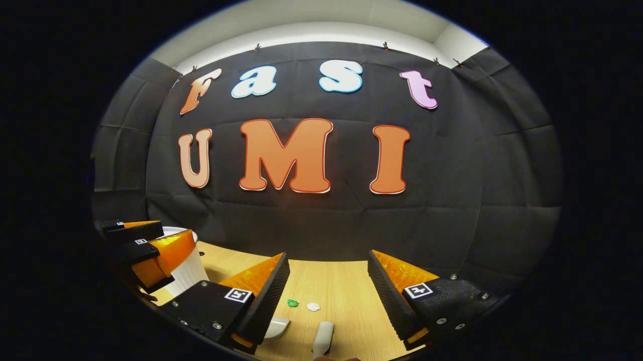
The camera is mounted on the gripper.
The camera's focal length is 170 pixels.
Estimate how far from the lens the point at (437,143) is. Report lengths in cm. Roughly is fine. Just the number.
58
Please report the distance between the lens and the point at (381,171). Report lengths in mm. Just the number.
604
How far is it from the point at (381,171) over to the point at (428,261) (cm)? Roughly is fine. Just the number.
61
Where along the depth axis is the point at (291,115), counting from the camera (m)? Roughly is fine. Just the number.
0.57
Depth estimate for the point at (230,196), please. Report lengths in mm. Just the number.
630
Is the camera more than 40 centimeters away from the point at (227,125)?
yes
